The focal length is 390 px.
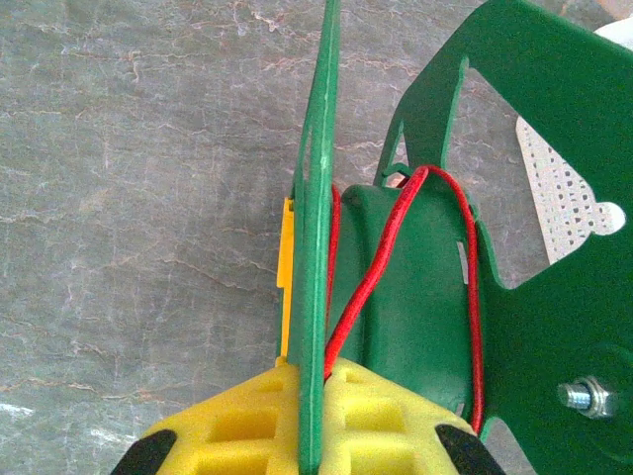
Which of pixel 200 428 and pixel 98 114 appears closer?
pixel 200 428

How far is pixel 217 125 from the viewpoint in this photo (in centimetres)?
29.6

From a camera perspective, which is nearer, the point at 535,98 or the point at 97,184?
the point at 535,98

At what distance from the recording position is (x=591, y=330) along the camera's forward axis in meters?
0.089

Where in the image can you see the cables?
[381,267]

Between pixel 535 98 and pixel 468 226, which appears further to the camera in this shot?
pixel 468 226

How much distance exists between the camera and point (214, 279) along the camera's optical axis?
0.297 metres

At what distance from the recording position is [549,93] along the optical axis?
4.25 inches

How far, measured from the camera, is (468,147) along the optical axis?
1.183ft

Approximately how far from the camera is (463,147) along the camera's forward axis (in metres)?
0.359

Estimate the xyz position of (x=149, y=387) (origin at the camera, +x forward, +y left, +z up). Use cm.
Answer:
(28.5, 11.9, -11.0)

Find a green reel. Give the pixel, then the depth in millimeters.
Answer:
(420, 287), 130 millimeters

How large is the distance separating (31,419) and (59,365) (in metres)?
0.039

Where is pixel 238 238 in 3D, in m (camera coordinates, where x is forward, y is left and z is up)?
(0.302, 0.057, 0.000)

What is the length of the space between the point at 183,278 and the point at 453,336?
8.54 inches

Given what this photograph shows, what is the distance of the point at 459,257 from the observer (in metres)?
0.138

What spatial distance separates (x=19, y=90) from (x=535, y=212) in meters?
0.443

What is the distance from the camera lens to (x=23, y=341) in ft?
0.859

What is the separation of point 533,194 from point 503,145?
2.23 inches
